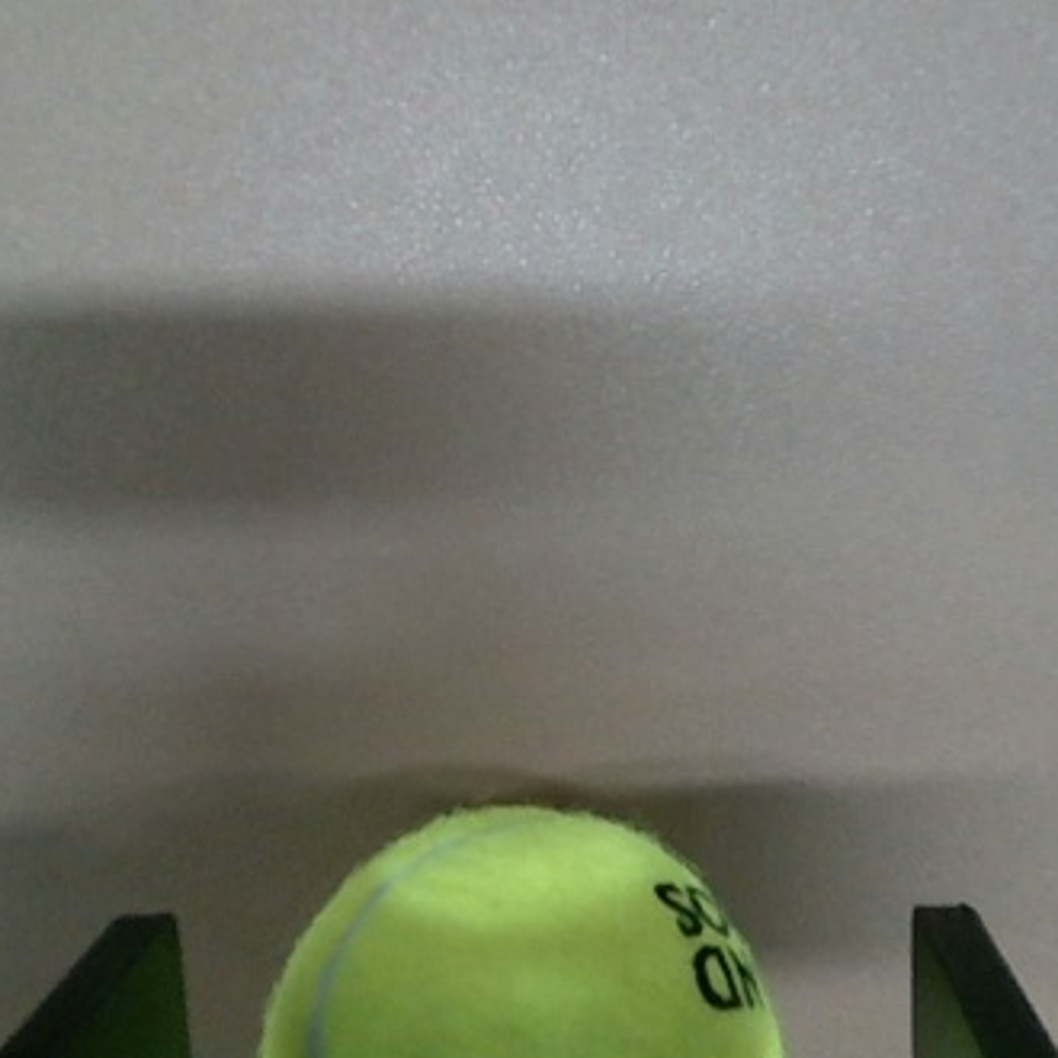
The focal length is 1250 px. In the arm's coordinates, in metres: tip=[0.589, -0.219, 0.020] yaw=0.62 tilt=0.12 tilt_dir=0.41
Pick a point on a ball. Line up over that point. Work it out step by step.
Ball: at (524, 1049)
Spot straight below the gripper: (550, 947)
Offset right in the picture ≈ -0.004 m
Offset up in the picture ≈ 0.001 m
Picture right, in the arm's axes = (cos(yaw), sin(yaw)) = (cos(0.62), sin(0.62)) = (0.814, 0.581)
Picture up, in the arm's axes = (-sin(yaw), cos(yaw)) = (-0.581, 0.814)
Move = offset right × picture right + offset up × picture up = -0.004 × (0.814, 0.581) + 0.001 × (-0.581, 0.814) = (-0.004, -0.002) m
Goal = tip + move = (0.589, -0.219) + (-0.004, -0.002) = (0.585, -0.221) m
Distance to move = √((-0.004)² + (-0.002)²) = 0.004 m
Lined up before the move (within 0.02 m)? 0.004 < 0.02, so yes
